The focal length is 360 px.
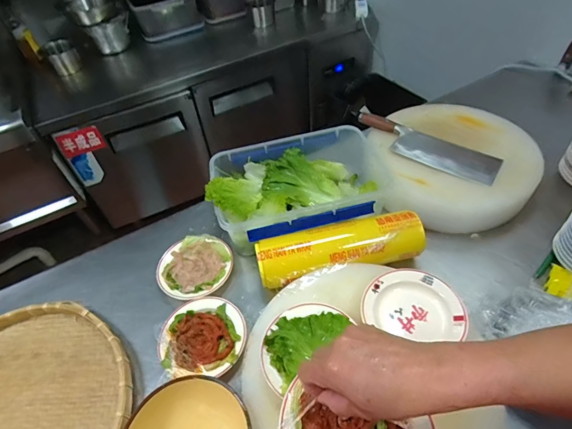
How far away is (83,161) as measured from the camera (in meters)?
1.351

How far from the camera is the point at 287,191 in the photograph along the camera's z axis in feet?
2.619

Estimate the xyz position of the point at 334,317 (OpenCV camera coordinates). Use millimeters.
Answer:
(77, 165, 571)

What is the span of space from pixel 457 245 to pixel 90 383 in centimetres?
76.9

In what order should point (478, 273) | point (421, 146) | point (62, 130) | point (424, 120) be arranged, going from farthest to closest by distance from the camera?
point (62, 130), point (424, 120), point (421, 146), point (478, 273)

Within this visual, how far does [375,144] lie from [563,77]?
1.092 m

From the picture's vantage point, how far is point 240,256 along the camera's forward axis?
79.6cm

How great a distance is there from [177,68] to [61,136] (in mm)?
628

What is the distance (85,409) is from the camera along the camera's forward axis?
594mm

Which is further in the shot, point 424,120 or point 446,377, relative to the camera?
point 424,120

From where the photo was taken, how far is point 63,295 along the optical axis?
74.7 centimetres

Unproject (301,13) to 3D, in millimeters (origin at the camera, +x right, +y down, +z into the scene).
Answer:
(71, -945, 1699)

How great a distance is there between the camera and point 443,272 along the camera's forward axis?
735 millimetres

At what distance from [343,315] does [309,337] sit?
64 mm

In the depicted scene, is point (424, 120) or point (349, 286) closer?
point (349, 286)

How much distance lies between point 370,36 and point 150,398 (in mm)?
1871

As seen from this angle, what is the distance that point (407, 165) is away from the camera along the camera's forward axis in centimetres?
84.5

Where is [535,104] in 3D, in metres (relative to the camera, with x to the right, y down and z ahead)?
(0.927, -0.407, 1.349)

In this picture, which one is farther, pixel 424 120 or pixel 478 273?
pixel 424 120

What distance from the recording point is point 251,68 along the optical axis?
176.7 centimetres

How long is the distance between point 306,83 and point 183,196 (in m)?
0.869

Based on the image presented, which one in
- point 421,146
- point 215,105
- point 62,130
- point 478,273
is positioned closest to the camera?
point 478,273

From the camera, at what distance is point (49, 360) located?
0.648 m
